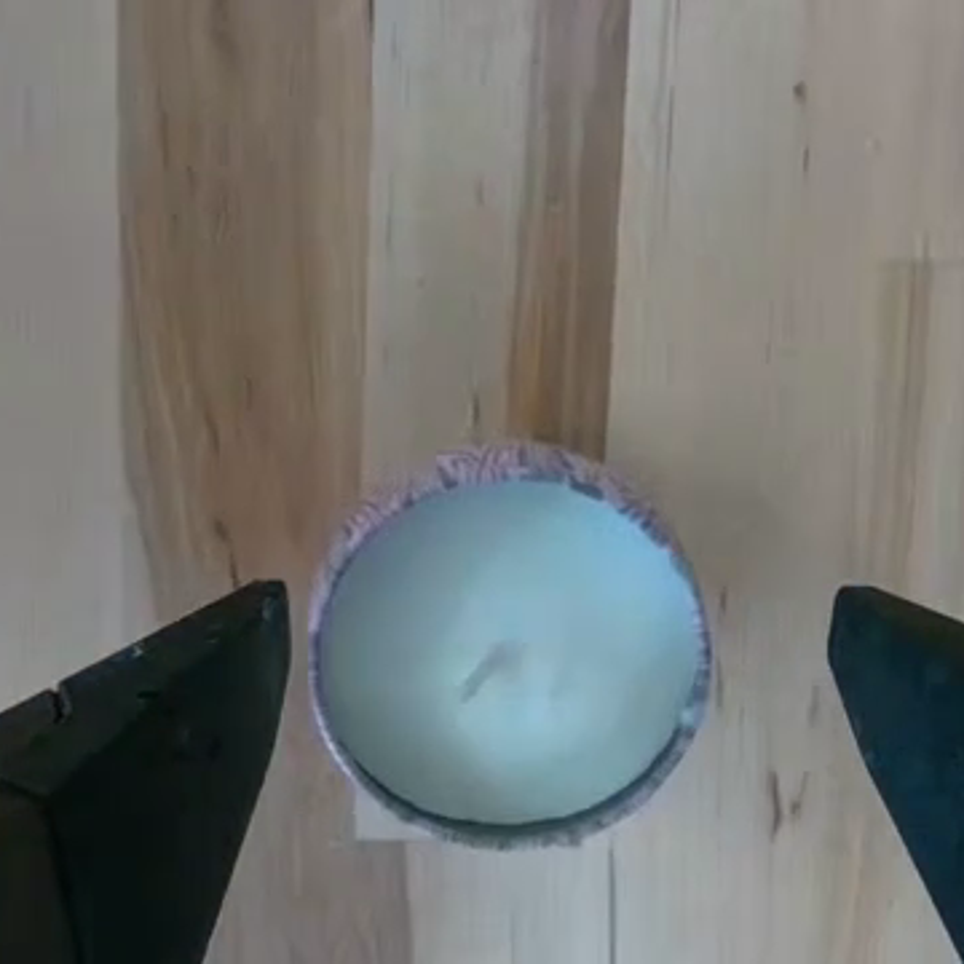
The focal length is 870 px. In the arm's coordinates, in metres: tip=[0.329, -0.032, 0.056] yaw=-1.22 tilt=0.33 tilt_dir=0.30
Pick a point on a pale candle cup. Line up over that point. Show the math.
Pale candle cup: pixel (512, 638)
Spot straight below the gripper: (549, 611)
Gap right in the image ≈ -0.006 m
Gap up in the image ≈ -0.005 m
Image right, in the arm's axes = (cos(yaw), sin(yaw)) = (cos(-1.22), sin(-1.22)) = (0.344, -0.939)
Image up, in the arm's axes = (-sin(yaw), cos(yaw)) = (0.939, 0.344)
Move = gap right × image right + gap up × image up = -0.006 × (0.344, -0.939) + (-0.005) × (0.939, 0.344) = (-0.007, 0.004) m
Target = tip + move = (0.329, -0.032) + (-0.007, 0.004) = (0.322, -0.028) m
Length of the move = √((-0.007)² + 0.004²) = 0.008 m
Already lined up (within 0.02 m)? 0.008 < 0.02, so yes
